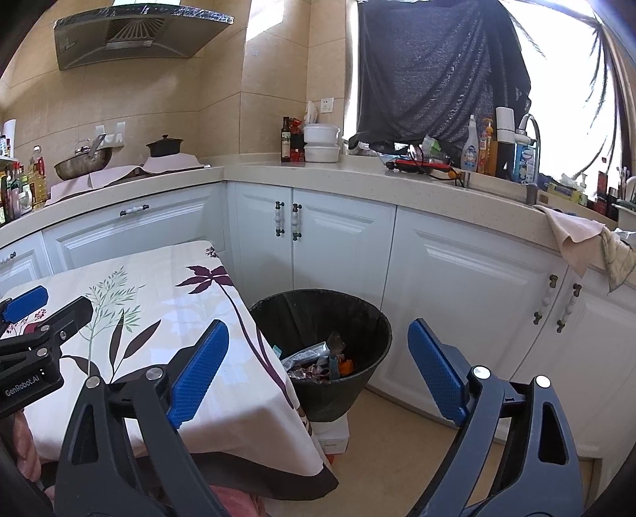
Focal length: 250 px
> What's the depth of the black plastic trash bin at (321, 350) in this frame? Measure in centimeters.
It's about 49.1 centimetres away.
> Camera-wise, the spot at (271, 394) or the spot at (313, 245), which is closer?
That's the spot at (271, 394).
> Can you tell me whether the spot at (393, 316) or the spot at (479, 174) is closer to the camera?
The spot at (393, 316), by the look of it.
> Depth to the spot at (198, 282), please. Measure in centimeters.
41.1 centimetres or so.
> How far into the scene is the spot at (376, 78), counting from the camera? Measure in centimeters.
100.9 centimetres from the camera.
